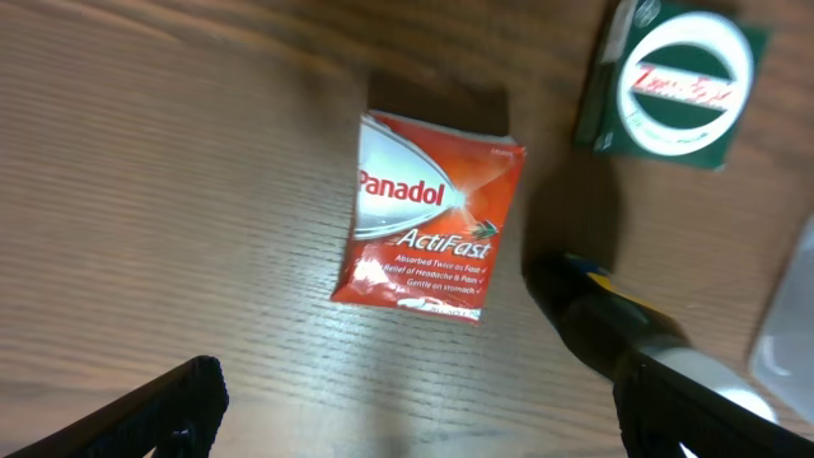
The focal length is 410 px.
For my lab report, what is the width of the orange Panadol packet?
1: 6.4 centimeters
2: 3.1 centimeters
1: 6.4 centimeters
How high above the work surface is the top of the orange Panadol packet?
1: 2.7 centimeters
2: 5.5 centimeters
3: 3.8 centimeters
3: 3.8 centimeters
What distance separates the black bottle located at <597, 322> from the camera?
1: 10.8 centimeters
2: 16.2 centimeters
2: 16.2 centimeters
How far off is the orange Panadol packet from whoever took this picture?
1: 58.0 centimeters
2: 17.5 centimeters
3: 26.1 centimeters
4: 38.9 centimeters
2: 17.5 centimeters
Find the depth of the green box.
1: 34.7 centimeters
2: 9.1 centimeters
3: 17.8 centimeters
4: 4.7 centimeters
3: 17.8 centimeters
